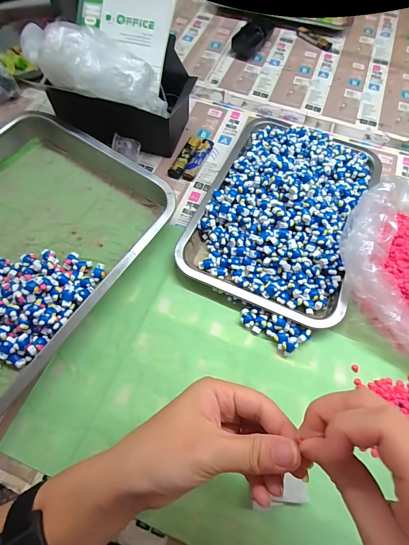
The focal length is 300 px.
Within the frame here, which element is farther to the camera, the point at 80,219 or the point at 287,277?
the point at 80,219

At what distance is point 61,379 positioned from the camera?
0.316m

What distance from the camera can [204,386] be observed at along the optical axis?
0.213 metres

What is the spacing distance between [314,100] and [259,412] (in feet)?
1.787

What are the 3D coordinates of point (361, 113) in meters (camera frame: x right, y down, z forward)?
(0.275, -0.280, 0.528)

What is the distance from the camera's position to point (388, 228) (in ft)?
1.074

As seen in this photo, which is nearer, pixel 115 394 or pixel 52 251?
pixel 115 394

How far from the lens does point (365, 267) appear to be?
12.28 inches

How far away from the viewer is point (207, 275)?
36.4 cm

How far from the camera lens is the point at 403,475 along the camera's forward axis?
0.133 meters

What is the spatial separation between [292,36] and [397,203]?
463 millimetres

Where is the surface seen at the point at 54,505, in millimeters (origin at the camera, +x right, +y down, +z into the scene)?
(-97, 151, 196)

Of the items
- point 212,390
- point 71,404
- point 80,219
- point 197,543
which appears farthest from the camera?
point 80,219

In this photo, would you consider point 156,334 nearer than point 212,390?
No

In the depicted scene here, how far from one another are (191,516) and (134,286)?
235 millimetres

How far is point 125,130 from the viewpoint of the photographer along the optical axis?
439mm

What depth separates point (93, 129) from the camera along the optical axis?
1.476 feet

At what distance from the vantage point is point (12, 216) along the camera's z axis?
0.390m

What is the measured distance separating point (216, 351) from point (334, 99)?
0.502 meters

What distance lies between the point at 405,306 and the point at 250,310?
0.166 meters

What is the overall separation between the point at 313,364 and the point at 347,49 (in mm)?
645

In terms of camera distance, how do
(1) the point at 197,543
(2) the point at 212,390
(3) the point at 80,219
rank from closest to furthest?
(2) the point at 212,390 < (1) the point at 197,543 < (3) the point at 80,219

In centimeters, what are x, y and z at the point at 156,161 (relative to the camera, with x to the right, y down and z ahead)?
(-7.5, -17.3, 46.7)
